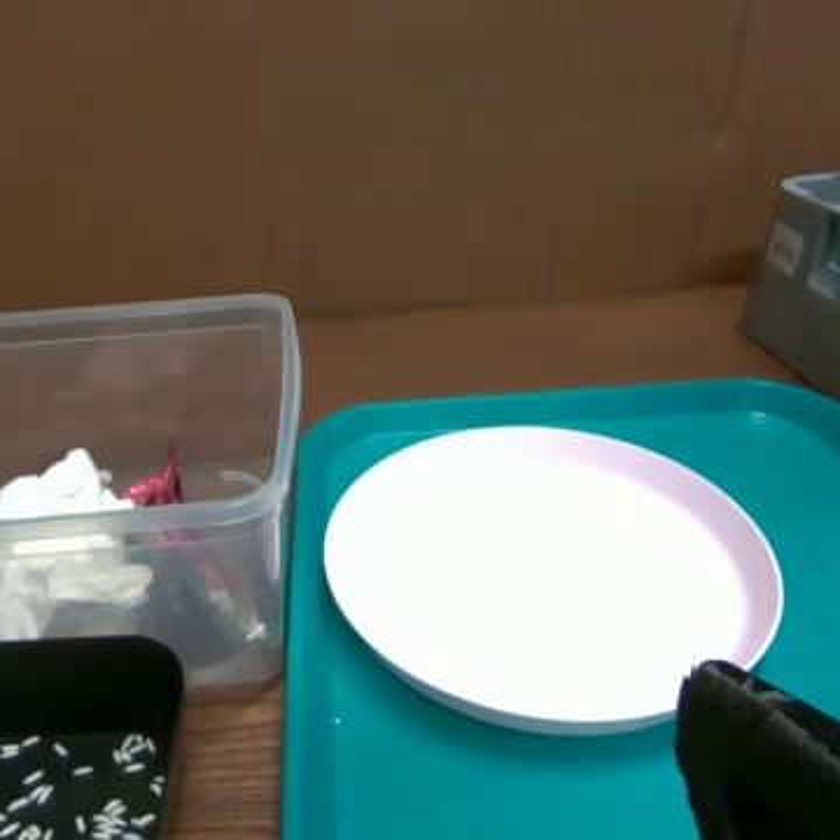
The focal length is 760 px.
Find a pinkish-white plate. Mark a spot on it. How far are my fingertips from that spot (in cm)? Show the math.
Where the fingertips would meet: at (312, 691), depth: about 9.5 cm
Pinkish-white plate: at (554, 570), depth: about 33.8 cm
Forward = object depth - fingertip depth = 33.8 - 9.5 = 24.3 cm
Right of the fingertips: about 10.6 cm
Down from the fingertips: about 3.2 cm
Total distance = sqrt(forward^2 + right^2 + down^2) = sqrt(24.3^2 + 10.6^2 + 3.2^2) = 26.7 cm
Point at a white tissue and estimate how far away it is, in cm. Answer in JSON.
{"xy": [29, 575], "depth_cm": 25.3}
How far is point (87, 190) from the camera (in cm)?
57.9
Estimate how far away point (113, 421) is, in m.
0.427
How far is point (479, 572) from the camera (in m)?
0.339
